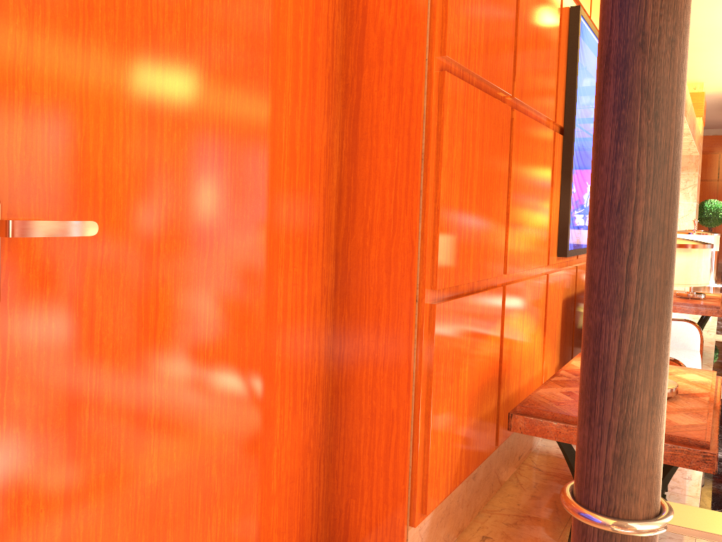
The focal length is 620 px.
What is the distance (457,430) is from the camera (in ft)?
7.96

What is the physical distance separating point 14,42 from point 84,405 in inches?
30.7

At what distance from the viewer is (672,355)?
178 inches

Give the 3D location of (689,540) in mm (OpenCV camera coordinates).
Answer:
(1404, 1258, 2673)

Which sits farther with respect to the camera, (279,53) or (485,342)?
(485,342)

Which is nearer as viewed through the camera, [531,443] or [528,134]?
[528,134]

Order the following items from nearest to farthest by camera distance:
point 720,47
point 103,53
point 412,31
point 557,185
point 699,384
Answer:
point 103,53, point 412,31, point 699,384, point 557,185, point 720,47

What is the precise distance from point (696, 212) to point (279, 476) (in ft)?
42.3

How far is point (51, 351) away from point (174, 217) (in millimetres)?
444

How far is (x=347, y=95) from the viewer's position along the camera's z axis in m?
2.23

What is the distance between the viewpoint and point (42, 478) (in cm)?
133

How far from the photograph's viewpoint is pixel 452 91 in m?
2.18

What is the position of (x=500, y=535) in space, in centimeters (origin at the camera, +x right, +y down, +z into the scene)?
(60, 123, 266)

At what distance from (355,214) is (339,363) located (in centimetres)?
55

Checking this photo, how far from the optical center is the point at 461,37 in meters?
2.23

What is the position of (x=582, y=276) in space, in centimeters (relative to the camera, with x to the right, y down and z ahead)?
(155, 22, 439)

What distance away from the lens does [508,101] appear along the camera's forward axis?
9.21ft

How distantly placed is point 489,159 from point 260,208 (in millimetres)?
1092

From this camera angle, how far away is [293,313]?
6.82 ft

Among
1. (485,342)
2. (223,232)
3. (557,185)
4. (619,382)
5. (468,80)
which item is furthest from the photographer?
(557,185)

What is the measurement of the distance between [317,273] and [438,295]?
0.44 meters

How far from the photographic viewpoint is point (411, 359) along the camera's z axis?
7.01 feet

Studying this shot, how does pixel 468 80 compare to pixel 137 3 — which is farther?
pixel 468 80
